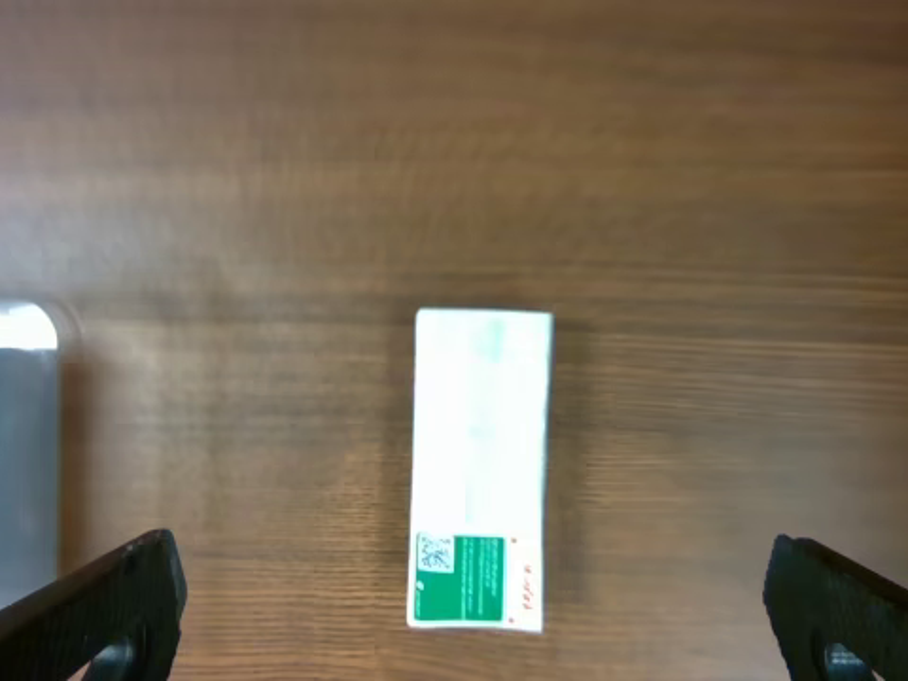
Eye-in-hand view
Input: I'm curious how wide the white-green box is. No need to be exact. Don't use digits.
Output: five centimetres
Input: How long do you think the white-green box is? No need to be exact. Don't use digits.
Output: twelve centimetres
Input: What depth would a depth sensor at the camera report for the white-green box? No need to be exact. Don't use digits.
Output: twenty-three centimetres
